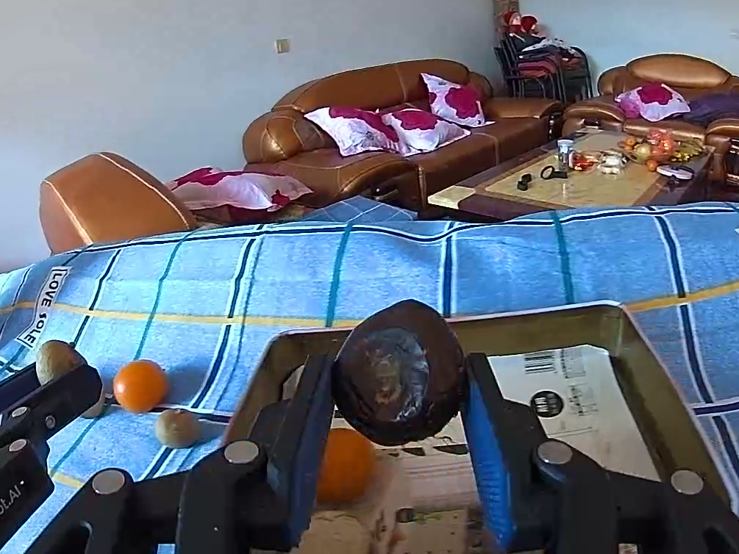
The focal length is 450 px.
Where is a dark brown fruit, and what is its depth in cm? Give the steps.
Location: (401, 364)
Opposite edges: (343, 415), (456, 338)
Apparent size = √((456 - 343)² + (415 - 338)²) = 137 px
True size ≈ 3.5 cm
Depth = focal length · true size / apparent size = 450 · 3.5 / 137 = 11.5 cm
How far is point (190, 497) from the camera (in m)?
0.06
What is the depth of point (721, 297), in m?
0.24
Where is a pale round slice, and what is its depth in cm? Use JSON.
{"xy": [332, 550], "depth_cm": 13.9}
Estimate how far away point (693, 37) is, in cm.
291.0
